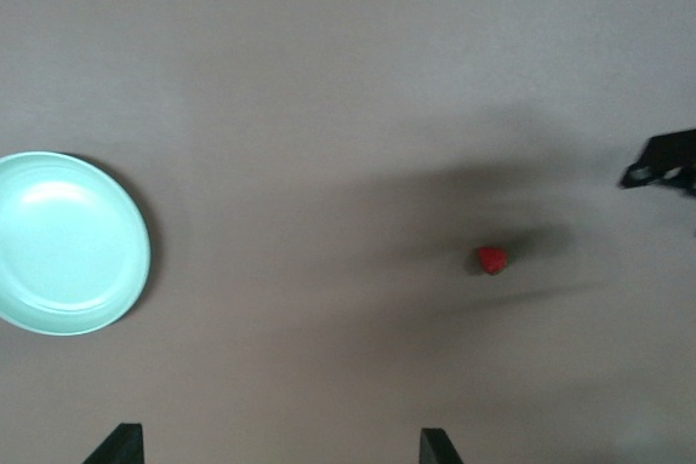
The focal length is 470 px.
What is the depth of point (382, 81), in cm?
49.5
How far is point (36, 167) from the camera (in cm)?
48.5
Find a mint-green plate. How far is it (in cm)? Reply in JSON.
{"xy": [50, 240], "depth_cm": 51.2}
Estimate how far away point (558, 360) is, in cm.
60.7
